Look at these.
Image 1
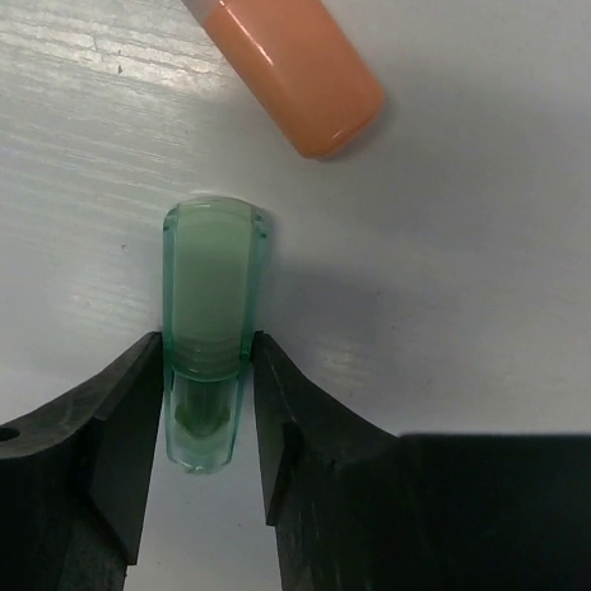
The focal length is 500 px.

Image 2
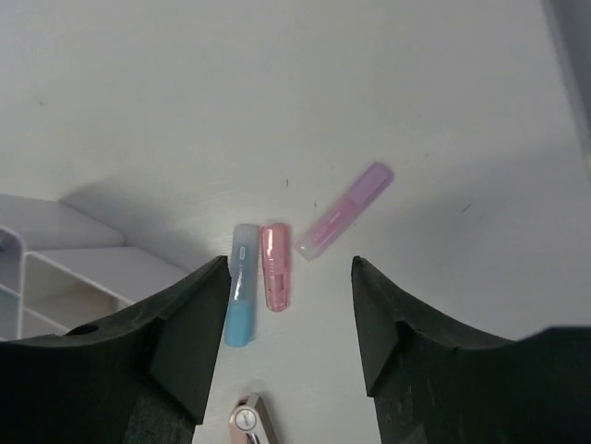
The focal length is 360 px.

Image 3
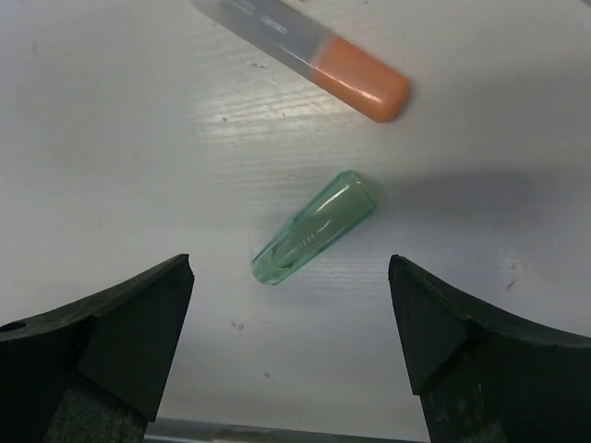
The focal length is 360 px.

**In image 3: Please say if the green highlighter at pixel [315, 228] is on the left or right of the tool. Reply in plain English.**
Hmm, right.

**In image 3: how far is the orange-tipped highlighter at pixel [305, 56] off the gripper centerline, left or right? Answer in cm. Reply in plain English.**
Just about 0.6 cm to the right.

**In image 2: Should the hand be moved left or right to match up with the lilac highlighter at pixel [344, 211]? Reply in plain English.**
Looks like right.

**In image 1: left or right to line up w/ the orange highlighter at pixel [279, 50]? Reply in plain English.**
Going by the photo, right.

